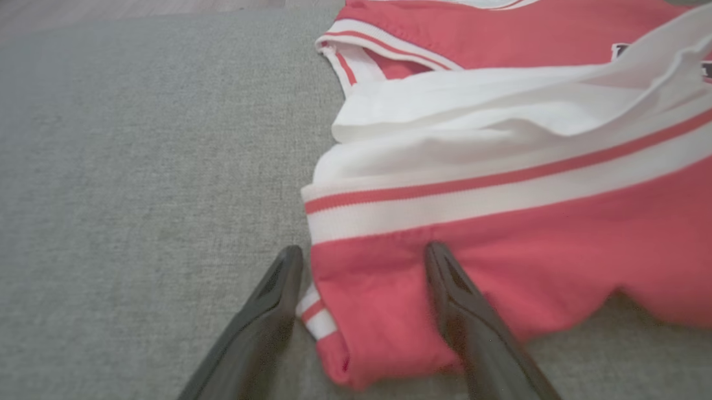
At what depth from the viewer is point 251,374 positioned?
63mm

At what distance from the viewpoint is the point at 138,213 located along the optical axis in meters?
0.11

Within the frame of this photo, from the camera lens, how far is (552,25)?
17.9 centimetres

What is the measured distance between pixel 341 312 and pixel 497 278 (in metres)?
0.05

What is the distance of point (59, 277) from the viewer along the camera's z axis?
0.10 m

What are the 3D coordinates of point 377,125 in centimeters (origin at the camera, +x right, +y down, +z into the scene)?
(0.8, -2.7, 11.8)

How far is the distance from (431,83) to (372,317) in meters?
0.10

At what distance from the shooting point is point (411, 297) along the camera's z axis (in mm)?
88

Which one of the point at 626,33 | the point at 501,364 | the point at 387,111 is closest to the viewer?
the point at 501,364

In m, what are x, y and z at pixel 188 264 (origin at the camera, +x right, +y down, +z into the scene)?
(-0.053, 0.020, 0.099)

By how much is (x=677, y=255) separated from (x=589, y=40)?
136mm

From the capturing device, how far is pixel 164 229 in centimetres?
10.7

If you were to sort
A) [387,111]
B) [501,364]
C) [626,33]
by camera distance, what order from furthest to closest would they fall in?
[626,33], [387,111], [501,364]

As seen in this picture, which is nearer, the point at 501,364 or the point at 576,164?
the point at 501,364

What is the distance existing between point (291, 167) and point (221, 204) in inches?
1.14

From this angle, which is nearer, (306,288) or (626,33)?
(306,288)

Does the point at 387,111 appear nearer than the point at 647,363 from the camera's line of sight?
No

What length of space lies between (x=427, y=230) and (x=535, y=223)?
0.03m

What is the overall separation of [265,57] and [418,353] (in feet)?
0.56

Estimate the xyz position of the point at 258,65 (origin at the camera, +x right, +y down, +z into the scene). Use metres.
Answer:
(-0.051, -0.071, 0.173)

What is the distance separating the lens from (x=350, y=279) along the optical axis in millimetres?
92

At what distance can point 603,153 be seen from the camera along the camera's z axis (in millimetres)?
97

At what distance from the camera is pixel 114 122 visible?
0.479 ft
